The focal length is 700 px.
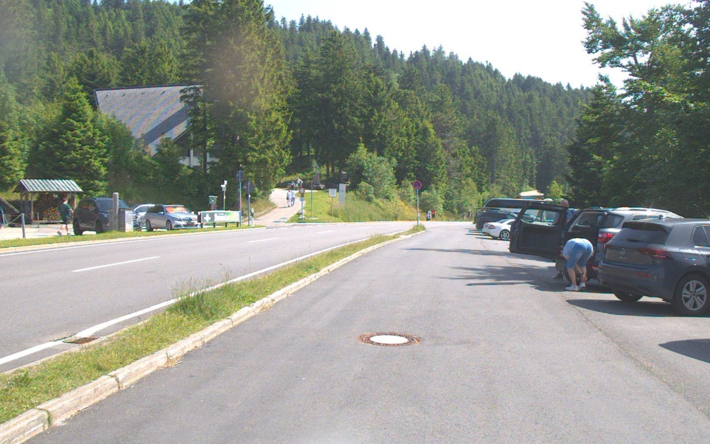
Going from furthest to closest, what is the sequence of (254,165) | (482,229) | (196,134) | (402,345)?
(196,134) → (254,165) → (482,229) → (402,345)

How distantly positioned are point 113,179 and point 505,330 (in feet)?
170

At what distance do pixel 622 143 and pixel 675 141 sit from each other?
332 inches

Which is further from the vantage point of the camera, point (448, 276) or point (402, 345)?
point (448, 276)

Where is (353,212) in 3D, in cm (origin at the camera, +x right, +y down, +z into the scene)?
(-13, -103, 7513)

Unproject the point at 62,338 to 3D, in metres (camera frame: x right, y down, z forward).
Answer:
(-3.19, 1.21, 7.67)

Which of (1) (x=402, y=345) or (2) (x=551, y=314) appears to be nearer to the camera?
(1) (x=402, y=345)

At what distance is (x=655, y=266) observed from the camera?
10.7 meters

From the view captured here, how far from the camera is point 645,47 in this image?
2651 centimetres

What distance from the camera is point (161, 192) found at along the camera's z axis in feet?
190

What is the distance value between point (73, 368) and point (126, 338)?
1082mm

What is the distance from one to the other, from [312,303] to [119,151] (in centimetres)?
5021

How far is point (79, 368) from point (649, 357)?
5.62m

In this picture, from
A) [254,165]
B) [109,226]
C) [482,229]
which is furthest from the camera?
[254,165]

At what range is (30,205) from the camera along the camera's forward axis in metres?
48.1

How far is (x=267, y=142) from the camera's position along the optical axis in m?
60.7

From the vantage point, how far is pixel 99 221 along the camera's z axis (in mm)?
30317

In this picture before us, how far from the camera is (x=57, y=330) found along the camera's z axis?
7.93 m

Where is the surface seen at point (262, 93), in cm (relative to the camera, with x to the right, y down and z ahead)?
(-761, -1010, 5721)

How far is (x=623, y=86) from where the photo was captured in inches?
1077

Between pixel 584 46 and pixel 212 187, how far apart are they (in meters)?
38.7

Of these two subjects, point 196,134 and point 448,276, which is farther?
point 196,134

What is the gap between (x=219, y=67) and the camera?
6105 centimetres
